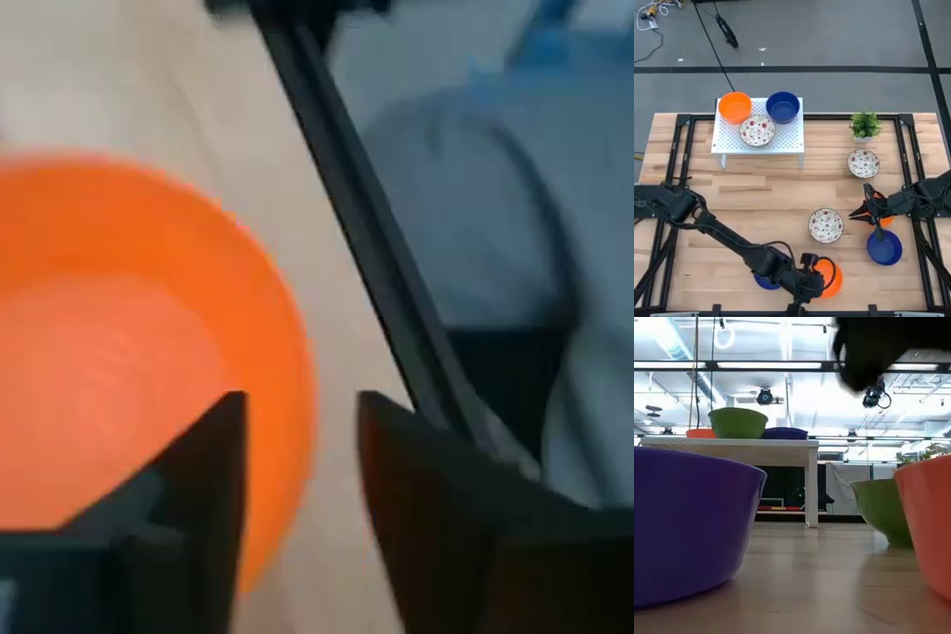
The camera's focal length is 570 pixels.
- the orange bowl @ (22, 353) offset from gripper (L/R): left 2.8 inches
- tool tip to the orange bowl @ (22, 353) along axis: 1.6 inches
